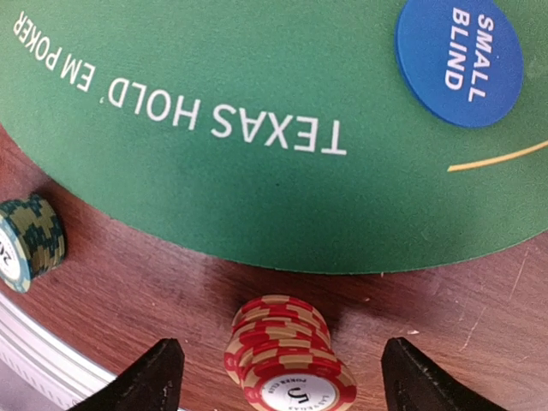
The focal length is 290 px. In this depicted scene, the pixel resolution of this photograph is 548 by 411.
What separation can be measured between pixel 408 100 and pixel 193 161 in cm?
7.2

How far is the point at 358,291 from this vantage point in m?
0.104

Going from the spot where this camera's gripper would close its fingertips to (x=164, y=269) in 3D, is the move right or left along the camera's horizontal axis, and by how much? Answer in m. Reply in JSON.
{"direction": "left", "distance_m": 0.048}

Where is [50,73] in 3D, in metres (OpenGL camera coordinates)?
(-0.097, 0.055, -0.088)

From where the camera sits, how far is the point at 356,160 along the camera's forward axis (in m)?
0.087

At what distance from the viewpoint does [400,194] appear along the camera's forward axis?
0.291 ft

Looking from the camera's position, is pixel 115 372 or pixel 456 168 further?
pixel 115 372

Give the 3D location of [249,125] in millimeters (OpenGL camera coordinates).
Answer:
(-9, 24, -88)

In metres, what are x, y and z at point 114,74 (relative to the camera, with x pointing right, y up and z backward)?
(-0.059, 0.047, -0.086)

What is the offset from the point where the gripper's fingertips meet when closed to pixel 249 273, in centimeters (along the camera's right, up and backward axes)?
(-1.2, 2.8, -1.4)

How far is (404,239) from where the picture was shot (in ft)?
0.305

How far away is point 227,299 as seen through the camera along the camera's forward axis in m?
0.111

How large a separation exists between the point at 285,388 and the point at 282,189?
6.7 centimetres

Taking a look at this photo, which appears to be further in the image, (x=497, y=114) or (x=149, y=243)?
(x=149, y=243)

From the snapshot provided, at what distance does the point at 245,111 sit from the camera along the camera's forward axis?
8.7cm

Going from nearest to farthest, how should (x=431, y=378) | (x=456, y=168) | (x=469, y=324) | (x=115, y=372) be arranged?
(x=431, y=378)
(x=456, y=168)
(x=469, y=324)
(x=115, y=372)

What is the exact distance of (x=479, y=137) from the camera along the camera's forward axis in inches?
3.13

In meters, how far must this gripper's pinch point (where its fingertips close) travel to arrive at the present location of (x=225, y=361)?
0.023

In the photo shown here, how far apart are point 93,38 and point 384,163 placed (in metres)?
0.115

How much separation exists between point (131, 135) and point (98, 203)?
33 mm

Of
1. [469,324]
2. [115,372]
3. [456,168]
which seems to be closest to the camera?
[456,168]

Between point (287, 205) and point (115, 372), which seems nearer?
point (287, 205)

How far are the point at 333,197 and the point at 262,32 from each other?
0.057m

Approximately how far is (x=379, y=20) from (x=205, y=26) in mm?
55

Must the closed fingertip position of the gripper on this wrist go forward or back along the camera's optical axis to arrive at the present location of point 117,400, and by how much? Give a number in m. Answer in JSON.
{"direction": "back", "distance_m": 0.039}

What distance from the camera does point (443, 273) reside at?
0.098 meters

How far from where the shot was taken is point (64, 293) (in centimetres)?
12.6
